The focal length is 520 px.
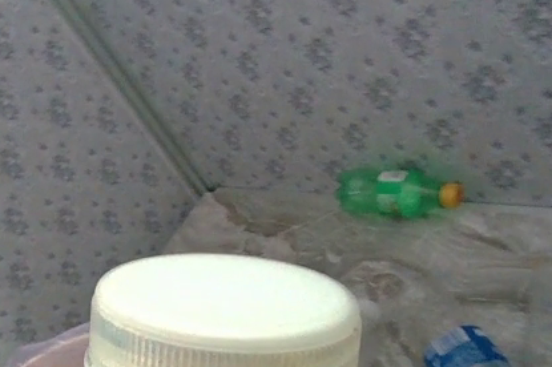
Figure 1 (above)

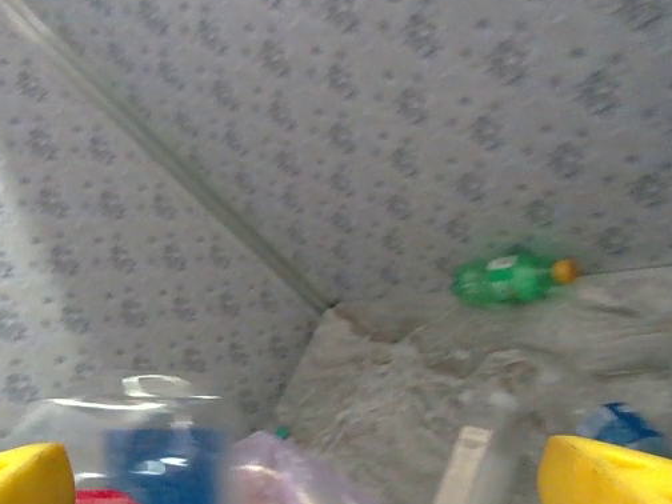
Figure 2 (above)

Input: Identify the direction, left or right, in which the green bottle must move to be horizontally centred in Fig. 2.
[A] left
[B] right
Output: A
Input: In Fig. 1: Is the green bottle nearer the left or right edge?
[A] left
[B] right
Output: B
